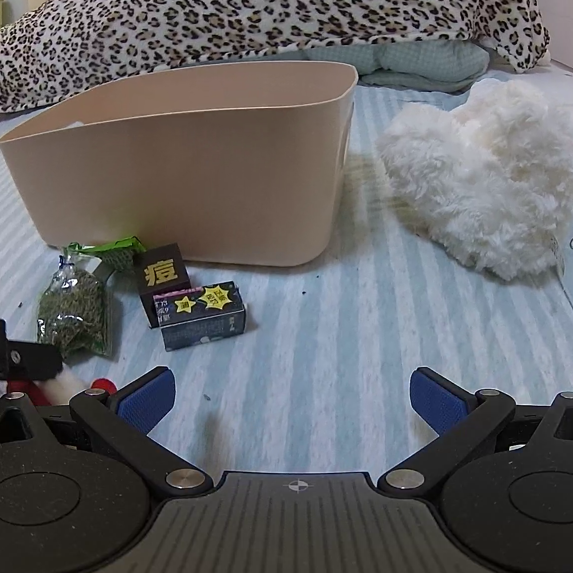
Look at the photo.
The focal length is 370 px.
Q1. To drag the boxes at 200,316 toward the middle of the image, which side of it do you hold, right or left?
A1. right

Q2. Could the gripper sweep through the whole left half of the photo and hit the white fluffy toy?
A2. no

